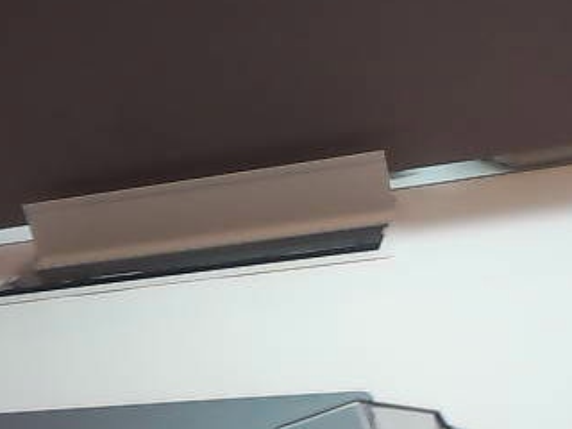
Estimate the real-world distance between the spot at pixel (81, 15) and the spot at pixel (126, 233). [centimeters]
20.4 cm
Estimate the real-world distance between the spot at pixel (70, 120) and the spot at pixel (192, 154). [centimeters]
12.0 cm
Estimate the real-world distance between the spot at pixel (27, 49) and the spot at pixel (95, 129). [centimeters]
9.0 cm
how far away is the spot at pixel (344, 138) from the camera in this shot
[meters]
0.742 m
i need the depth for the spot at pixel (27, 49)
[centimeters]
78.5 cm
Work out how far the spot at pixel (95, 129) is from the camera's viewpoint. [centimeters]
80.6 cm
